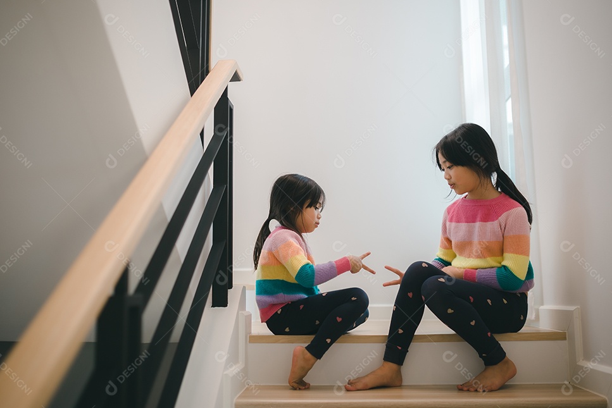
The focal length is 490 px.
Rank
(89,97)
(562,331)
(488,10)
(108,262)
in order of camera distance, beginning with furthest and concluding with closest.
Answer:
(488,10) → (562,331) → (89,97) → (108,262)

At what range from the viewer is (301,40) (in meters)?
2.61

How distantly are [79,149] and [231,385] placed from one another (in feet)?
2.55

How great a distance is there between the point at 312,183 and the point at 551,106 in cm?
83

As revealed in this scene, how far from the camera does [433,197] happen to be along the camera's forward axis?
250 centimetres

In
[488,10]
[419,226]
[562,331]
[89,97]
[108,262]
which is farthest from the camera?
[419,226]

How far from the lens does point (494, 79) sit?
2036mm

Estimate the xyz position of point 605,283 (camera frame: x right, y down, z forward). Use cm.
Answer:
(80, 21, 132)

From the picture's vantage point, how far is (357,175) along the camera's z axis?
2522 mm

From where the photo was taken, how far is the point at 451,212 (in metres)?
1.74

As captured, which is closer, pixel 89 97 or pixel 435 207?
pixel 89 97

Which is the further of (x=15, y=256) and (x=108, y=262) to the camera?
(x=15, y=256)

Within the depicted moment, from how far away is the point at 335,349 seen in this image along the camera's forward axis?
150 cm

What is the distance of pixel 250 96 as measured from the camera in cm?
258

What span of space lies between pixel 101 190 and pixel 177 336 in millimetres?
708

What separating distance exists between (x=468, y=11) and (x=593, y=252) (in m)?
1.56

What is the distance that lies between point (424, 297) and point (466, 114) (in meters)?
1.30

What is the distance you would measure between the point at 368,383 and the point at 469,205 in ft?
2.24

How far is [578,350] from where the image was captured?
1423 millimetres

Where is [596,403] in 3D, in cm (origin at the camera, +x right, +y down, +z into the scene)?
(72, 50, 122)

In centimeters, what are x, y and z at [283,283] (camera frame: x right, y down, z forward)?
(-7, 27, 163)

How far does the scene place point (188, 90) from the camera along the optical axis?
1.51 meters

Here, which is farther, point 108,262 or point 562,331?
point 562,331
